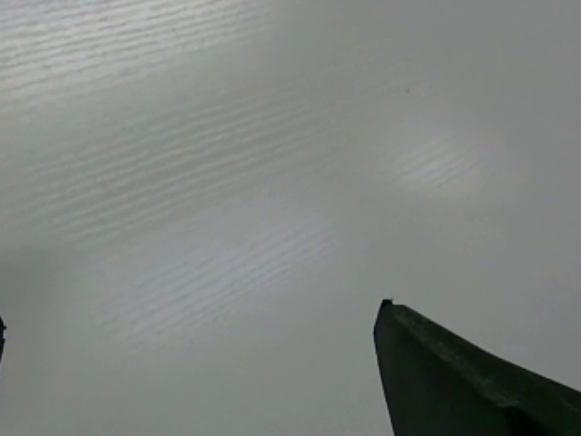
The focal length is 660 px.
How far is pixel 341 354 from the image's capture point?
13.62 inches

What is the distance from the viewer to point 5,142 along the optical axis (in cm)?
23.1

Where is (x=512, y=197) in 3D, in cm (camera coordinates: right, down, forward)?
(13.1, -1.2, 41.0)

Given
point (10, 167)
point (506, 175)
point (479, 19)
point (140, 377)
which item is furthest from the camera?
point (506, 175)

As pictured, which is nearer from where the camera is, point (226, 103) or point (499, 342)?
point (226, 103)

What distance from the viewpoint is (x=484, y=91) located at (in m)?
0.379

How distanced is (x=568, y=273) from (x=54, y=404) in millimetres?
345

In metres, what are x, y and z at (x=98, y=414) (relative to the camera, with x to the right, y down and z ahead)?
(-0.081, 0.083, 0.269)

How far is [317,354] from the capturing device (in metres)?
0.336

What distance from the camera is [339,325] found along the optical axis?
0.343 meters

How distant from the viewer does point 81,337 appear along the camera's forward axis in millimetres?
260

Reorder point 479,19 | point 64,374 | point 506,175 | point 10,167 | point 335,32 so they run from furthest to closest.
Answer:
point 506,175, point 479,19, point 335,32, point 64,374, point 10,167

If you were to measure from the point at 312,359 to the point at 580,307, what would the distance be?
0.232 meters

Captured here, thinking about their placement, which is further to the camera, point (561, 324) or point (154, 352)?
point (561, 324)

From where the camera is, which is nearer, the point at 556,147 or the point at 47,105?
the point at 47,105

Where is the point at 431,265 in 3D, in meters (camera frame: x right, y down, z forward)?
(0.077, 0.026, 0.376)

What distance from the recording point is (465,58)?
1.200ft

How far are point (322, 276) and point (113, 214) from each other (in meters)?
0.116

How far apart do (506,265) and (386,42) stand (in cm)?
16.5

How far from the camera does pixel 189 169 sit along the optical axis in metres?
0.277

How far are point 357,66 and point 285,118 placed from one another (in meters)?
0.048

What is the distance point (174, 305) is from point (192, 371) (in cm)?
3.4

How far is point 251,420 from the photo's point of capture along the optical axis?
31.8cm
